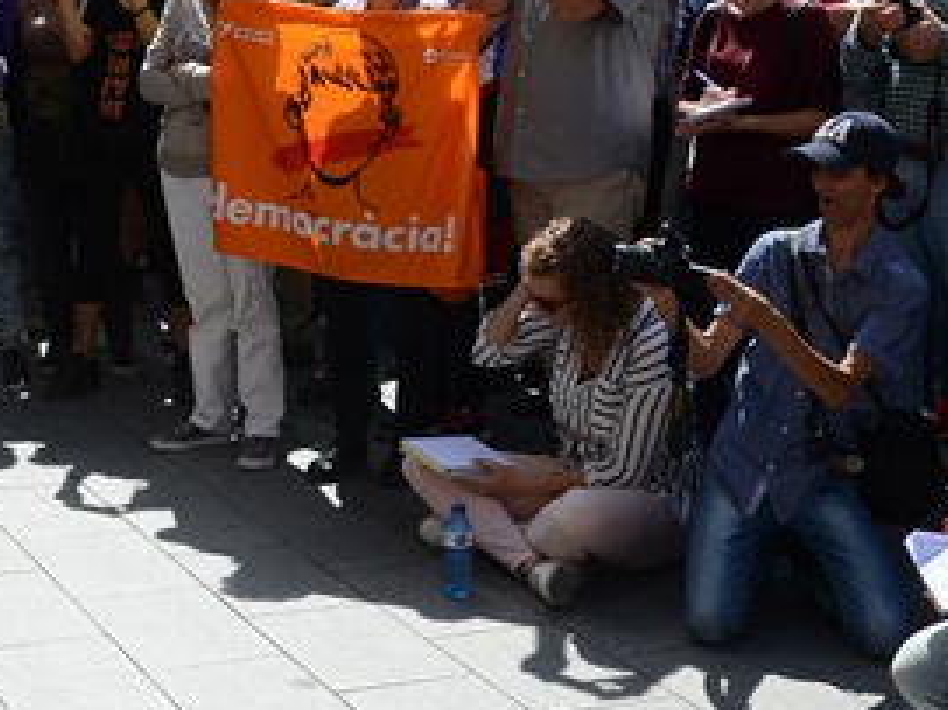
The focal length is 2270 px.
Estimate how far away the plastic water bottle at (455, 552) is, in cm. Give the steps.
Edges: (456, 503), (459, 599)
Real span ≈ 27.9 cm
Apparent span = √((459 - 456)² + (599 - 503)²) = 96 px
Depth = focal length × real span / apparent span = 2270 × 27.9 / 96 = 659.7 cm
